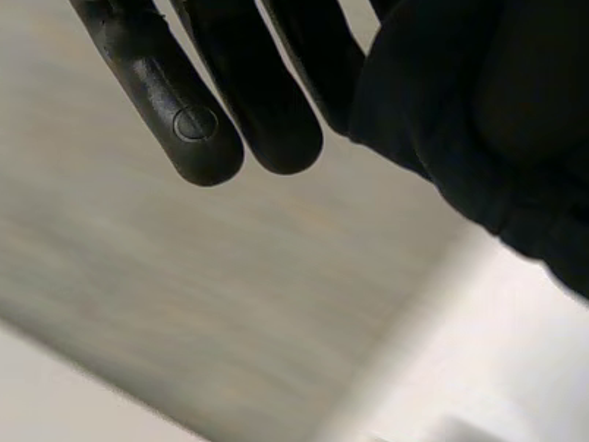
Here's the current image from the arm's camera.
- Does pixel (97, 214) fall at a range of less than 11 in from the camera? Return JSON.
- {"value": false}
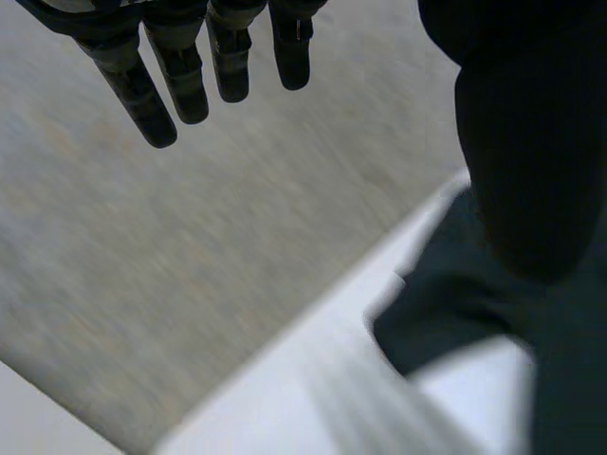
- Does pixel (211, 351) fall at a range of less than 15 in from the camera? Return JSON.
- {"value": false}
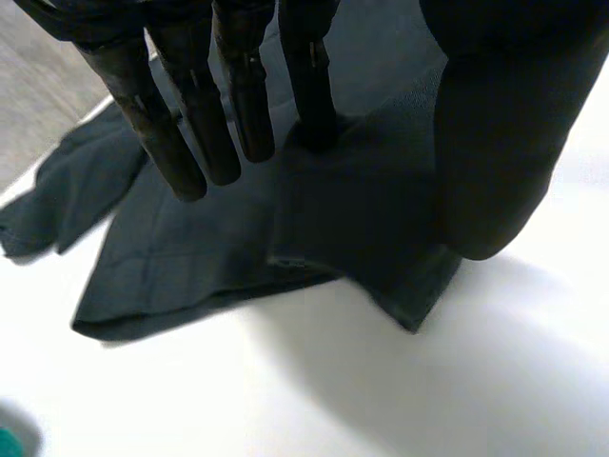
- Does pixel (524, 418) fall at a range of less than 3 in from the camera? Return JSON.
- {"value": false}
